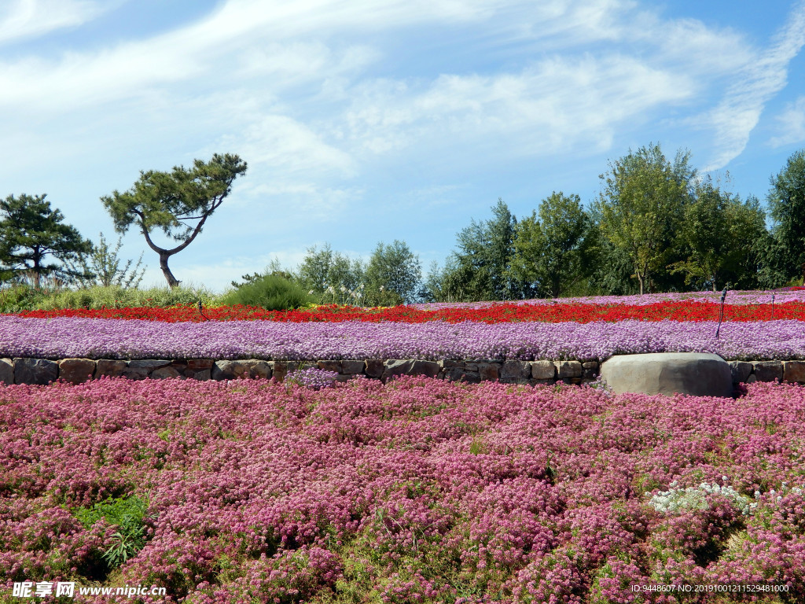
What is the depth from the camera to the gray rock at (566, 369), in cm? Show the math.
Edges: (556, 369), (582, 369)
True span across the view ≈ 34.5 cm
Span in the image = 582 - 556 = 26 px
Focal length ≈ 570 px
Depth = focal length * true span / span in the image = 570 * 34.5 / 26 = 756.3 cm
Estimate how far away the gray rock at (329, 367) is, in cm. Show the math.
Edges: (317, 366), (341, 367)
True span across the view ≈ 32.2 cm
Span in the image = sqrt((341 - 317)^2 + (367 - 366)^2) = 24 px
Depth = focal length * true span / span in the image = 570 * 32.2 / 24 = 764.8 cm
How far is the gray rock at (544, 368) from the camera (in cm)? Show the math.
Edges: (531, 370), (555, 370)
True span across the view ≈ 32.2 cm
Span in the image = 555 - 531 = 24 px
Depth = focal length * true span / span in the image = 570 * 32.2 / 24 = 764.8 cm
